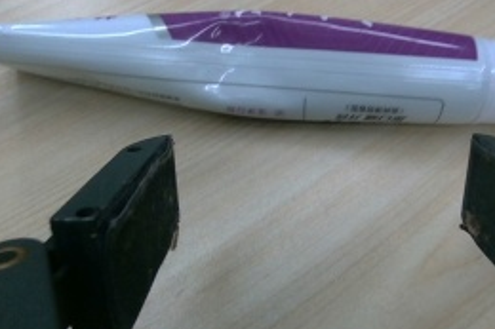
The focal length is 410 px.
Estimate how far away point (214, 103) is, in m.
0.141
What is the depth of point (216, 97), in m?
0.140
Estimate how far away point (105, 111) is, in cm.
15.7
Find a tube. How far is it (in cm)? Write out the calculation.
Position in the image: (259, 65)
Opposite edges: (230, 113), (237, 12)
Apparent span = √((237 - 230)² + (113 - 12)²) = 101 px
Actual span ≈ 3.4 cm
Depth = focal length · actual span / apparent span = 410 · 3.4 / 101 = 13.8 cm
